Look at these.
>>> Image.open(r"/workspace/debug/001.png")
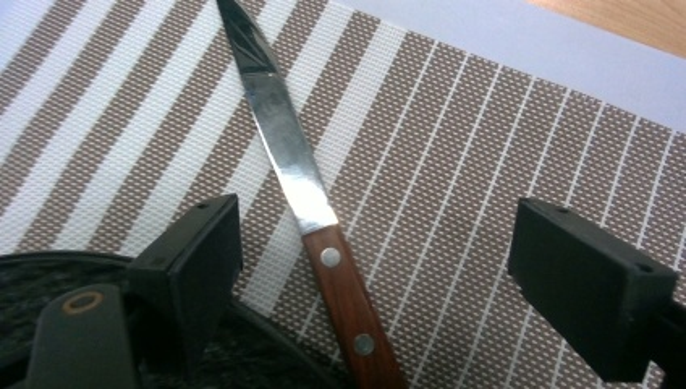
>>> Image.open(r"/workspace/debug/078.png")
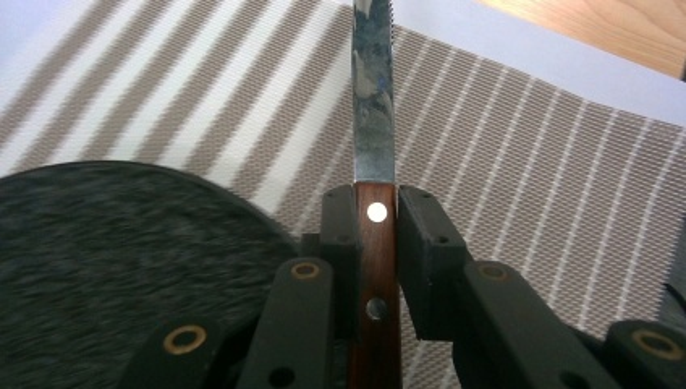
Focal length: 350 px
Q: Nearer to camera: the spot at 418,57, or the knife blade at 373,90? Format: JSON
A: {"value": "knife blade at 373,90"}
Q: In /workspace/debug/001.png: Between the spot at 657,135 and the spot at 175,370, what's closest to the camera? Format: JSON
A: {"value": "spot at 175,370"}
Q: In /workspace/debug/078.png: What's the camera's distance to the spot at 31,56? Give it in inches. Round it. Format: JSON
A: {"value_in": 7}
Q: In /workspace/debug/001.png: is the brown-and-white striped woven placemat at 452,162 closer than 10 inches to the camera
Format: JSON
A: {"value": true}
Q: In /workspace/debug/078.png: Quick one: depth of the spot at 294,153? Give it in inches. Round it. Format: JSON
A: {"value_in": 6}
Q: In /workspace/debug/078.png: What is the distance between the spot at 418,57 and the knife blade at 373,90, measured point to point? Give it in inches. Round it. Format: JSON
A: {"value_in": 3}
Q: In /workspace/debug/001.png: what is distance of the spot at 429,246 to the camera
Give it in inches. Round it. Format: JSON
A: {"value_in": 5}
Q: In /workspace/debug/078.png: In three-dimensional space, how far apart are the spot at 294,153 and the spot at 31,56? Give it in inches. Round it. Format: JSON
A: {"value_in": 6}
